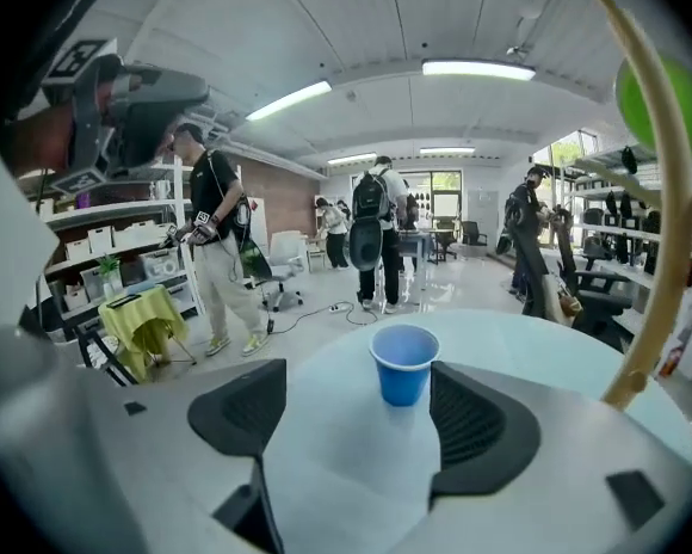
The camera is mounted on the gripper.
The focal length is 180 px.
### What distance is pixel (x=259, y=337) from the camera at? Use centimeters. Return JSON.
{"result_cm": 145}

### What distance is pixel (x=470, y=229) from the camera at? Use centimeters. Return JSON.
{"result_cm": 405}

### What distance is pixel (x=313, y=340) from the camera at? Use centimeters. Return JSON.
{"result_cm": 152}

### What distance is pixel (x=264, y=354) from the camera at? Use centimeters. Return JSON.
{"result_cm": 136}

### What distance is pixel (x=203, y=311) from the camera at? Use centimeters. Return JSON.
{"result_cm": 203}

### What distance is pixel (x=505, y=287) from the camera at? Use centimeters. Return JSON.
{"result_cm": 224}

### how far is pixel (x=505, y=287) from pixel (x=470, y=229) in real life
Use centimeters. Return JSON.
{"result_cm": 243}

